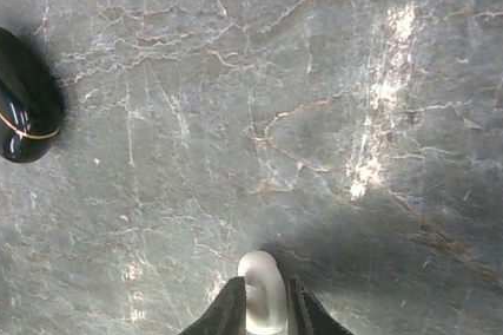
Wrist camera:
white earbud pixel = (262, 294)
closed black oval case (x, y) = (8, 92)
